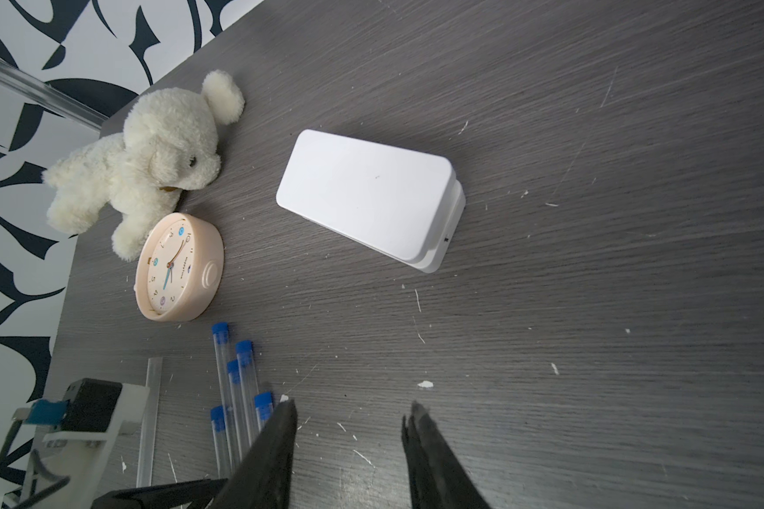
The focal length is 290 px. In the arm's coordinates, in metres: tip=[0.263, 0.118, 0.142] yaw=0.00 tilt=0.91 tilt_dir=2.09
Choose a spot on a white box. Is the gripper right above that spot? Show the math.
White box: pixel (384, 194)
Where the gripper would land: (462, 378)
Offset right in the picture ≈ -0.028 m
Offset up in the picture ≈ 0.112 m
Picture right, in the arm's axes = (cos(yaw), sin(yaw)) = (cos(0.00), sin(0.00)) = (1.000, 0.000)
Picture up, in the arm's axes = (-sin(yaw), cos(yaw)) = (0.000, 1.000)
Move = offset right · picture right + offset up · picture up = -0.028 · (1.000, 0.000) + 0.112 · (0.000, 1.000) = (-0.028, 0.112) m
Target = tip + move = (0.263, 0.118) + (-0.028, 0.112) = (0.235, 0.230) m
Length of the move = √((-0.028)² + 0.112²) = 0.115 m
Lined up (within 0.02 m)? 0.115 ≥ 0.02, so no
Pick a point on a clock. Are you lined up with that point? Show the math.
Clock: pixel (179, 263)
Where the gripper would land: (462, 378)
Offset right in the picture ≈ -0.305 m
Offset up in the picture ≈ 0.103 m
Picture right, in the arm's axes = (cos(yaw), sin(yaw)) = (cos(0.00), sin(0.00)) = (1.000, 0.000)
Picture up, in the arm's axes = (-sin(yaw), cos(yaw)) = (0.000, 1.000)
Move = offset right · picture right + offset up · picture up = -0.305 · (1.000, 0.000) + 0.103 · (0.000, 1.000) = (-0.305, 0.103) m
Target = tip + move = (0.263, 0.118) + (-0.305, 0.103) = (-0.042, 0.221) m
Length of the move = √((-0.305)² + 0.103²) = 0.322 m
Lined up (within 0.02 m)? 0.322 ≥ 0.02, so no
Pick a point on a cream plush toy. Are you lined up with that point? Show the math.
Cream plush toy: pixel (133, 171)
Where the gripper would land: (462, 378)
Offset right in the picture ≈ -0.297 m
Offset up in the picture ≈ 0.182 m
Picture right, in the arm's axes = (cos(yaw), sin(yaw)) = (cos(0.00), sin(0.00)) = (1.000, 0.000)
Picture up, in the arm's axes = (-sin(yaw), cos(yaw)) = (0.000, 1.000)
Move = offset right · picture right + offset up · picture up = -0.297 · (1.000, 0.000) + 0.182 · (0.000, 1.000) = (-0.297, 0.182) m
Target = tip + move = (0.263, 0.118) + (-0.297, 0.182) = (-0.034, 0.300) m
Length of the move = √((-0.297)² + 0.182²) = 0.348 m
Lined up (within 0.02 m)? 0.348 ≥ 0.02, so no
